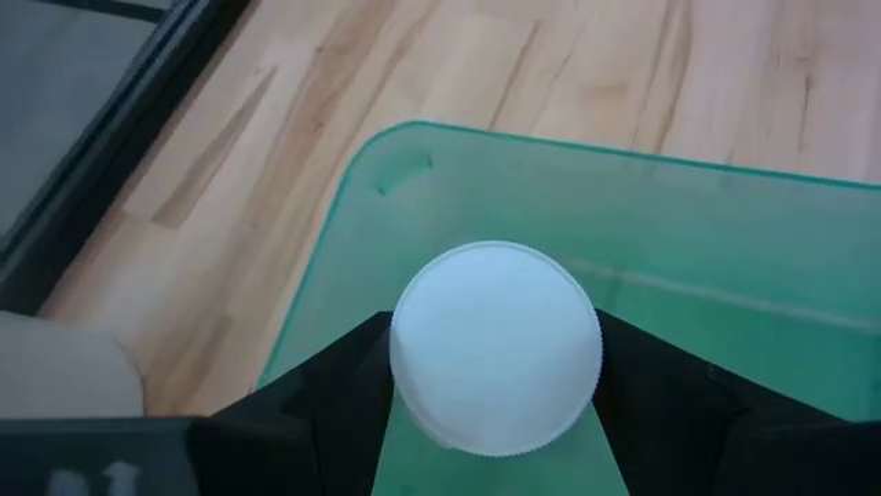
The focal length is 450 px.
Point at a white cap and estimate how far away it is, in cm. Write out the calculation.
Position in the image: (497, 356)
Edge pixels: (495, 241), (495, 455)
Apparent size = 455 - 241 = 214 px
Actual size ≈ 4.4 cm
Depth = focal length · actual size / apparent size = 450 · 4.4 / 214 = 9.3 cm
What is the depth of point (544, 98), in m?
0.198
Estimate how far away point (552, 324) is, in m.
0.092
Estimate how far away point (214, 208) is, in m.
0.215
